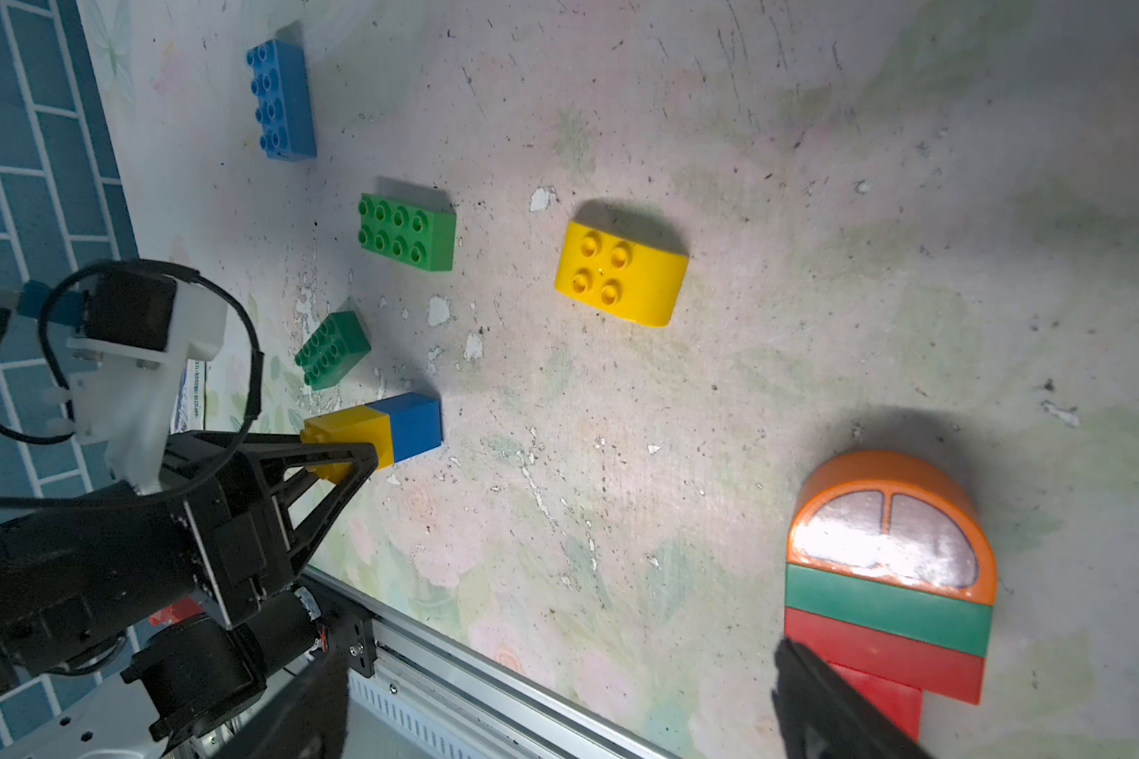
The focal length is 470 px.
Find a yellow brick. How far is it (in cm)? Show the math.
Pixel: (620, 276)
Edges: (560, 258), (677, 294)
Size in pixels = √((677 - 560)² + (294 - 258)²) = 122 px
True size ≈ 5.8 cm
Distance from the camera = focal length × true size / size in pixels = 470 × 5.8 / 122 = 22.3 cm
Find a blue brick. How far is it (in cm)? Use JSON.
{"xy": [277, 68], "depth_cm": 31.6}
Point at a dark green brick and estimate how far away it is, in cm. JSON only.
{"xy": [338, 345], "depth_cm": 34.3}
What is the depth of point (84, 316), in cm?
18.7
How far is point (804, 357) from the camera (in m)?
0.200
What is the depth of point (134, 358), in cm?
18.9
